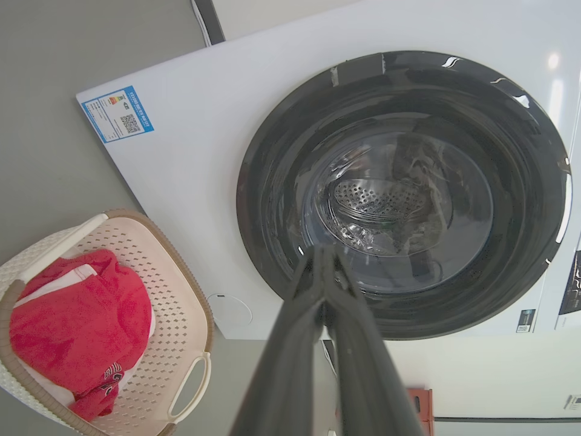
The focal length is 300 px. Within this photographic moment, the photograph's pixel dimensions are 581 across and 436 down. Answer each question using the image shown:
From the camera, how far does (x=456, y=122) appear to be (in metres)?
0.345

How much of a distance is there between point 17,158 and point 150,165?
0.165 metres

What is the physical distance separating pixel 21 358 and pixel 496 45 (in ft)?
2.150

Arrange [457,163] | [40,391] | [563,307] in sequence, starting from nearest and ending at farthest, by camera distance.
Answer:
[40,391] < [457,163] < [563,307]

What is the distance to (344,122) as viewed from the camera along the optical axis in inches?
15.17

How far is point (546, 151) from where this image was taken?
12.62 inches

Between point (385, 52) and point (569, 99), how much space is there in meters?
0.241

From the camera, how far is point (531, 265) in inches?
15.98

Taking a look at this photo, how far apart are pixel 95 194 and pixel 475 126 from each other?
0.585 m

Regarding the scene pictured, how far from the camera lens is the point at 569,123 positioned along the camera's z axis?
1.083ft

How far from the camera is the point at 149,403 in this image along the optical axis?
1.530 feet

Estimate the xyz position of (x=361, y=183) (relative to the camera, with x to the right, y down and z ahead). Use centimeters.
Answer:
(11.6, -5.7, 47.5)

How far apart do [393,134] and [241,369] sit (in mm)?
747

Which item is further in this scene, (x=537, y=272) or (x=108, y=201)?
(x=108, y=201)

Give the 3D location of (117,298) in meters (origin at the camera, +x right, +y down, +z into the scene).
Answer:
(-0.248, 0.116, 0.455)

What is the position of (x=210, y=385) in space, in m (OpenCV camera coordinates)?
(-0.188, 0.397, 0.731)

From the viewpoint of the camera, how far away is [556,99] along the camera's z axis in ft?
1.046

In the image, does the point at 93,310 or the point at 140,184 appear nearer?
the point at 93,310

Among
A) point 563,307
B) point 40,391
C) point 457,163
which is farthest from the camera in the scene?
point 563,307

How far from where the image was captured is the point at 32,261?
32.5 cm

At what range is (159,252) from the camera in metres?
0.488

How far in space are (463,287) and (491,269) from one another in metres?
0.056
